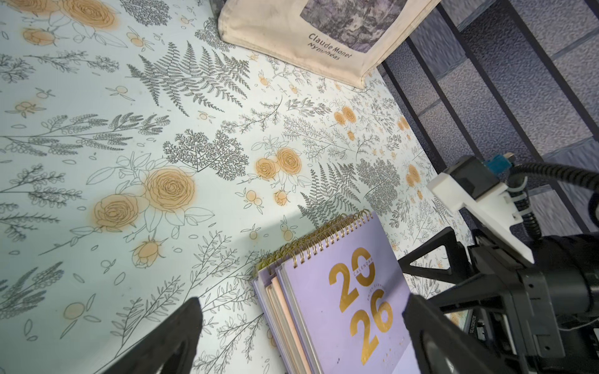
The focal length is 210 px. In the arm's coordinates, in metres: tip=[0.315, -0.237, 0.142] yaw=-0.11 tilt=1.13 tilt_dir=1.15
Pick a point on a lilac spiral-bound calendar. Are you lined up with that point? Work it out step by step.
Lilac spiral-bound calendar: pixel (342, 330)
Spot straight below the gripper: (224, 315)
Offset right in the image ~ 0.085 m
Offset up in the image ~ -0.010 m
Image right, in the arm's axes = (cos(yaw), sin(yaw)) = (cos(-0.11), sin(-0.11)) = (0.994, -0.110)
Image up, in the arm's axes = (-sin(yaw), cos(yaw)) = (0.110, 0.994)
Move = offset right * image right + offset up * image up = 0.085 * (0.994, -0.110) + (-0.010) * (0.110, 0.994) = (0.083, -0.019) m
Target = tip + move = (0.315, -0.237) + (0.083, -0.019) = (0.398, -0.256) m
Length of the move = sqrt(0.083**2 + (-0.019)**2) = 0.085 m
Lined up (within 0.02 m)? 0.085 >= 0.02, so no
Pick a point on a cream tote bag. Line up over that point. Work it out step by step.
Cream tote bag: pixel (335, 38)
Spot straight below the gripper: (224, 315)
Offset right in the image ~ 0.085 m
Offset up in the image ~ 0.384 m
Image right, in the arm's axes = (cos(yaw), sin(yaw)) = (cos(-0.11), sin(-0.11)) = (0.994, -0.110)
Image up, in the arm's axes = (-sin(yaw), cos(yaw)) = (0.110, 0.994)
Move = offset right * image right + offset up * image up = 0.085 * (0.994, -0.110) + 0.384 * (0.110, 0.994) = (0.127, 0.372) m
Target = tip + move = (0.315, -0.237) + (0.127, 0.372) = (0.442, 0.135) m
Length of the move = sqrt(0.127**2 + 0.372**2) = 0.393 m
Lined up before the move (within 0.02 m)? 0.393 >= 0.02, so no
